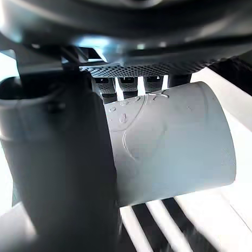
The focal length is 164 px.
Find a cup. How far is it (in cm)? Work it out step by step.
Pixel: (178, 149)
Opposite edges: (158, 91), (181, 194)
Size in the image = √((181 - 158)² + (194 - 91)²) = 106 px
Real size ≈ 5.9 cm
Distance from the camera = focal length · real size / size in the image = 164 · 5.9 / 106 = 9.1 cm
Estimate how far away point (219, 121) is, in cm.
9.0
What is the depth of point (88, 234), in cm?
6.1
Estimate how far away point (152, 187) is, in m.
0.084
